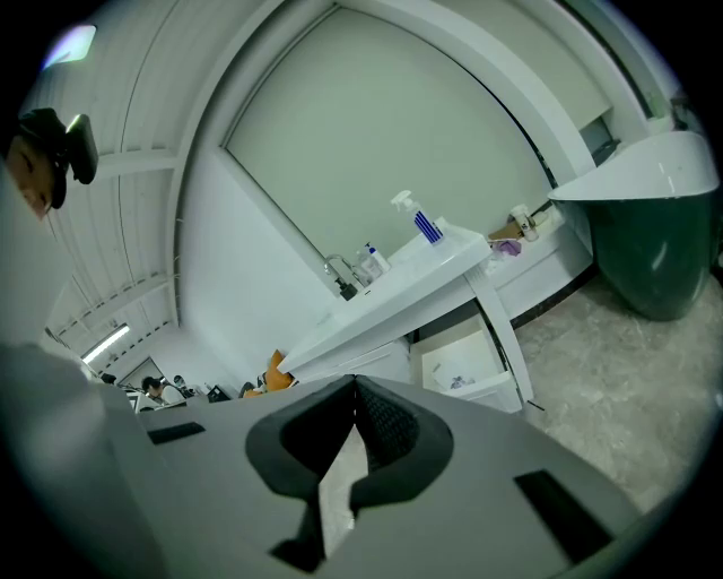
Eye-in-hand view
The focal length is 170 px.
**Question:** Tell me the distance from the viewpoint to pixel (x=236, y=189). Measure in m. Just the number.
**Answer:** 1.017

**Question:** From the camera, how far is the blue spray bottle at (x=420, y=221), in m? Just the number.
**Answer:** 0.605

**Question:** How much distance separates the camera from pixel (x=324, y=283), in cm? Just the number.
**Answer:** 112.6

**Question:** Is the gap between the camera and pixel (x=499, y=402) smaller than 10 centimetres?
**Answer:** No.

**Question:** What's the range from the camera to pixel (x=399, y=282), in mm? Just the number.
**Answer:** 607

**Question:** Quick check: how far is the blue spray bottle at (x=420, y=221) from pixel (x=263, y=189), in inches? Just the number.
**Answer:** 49.1

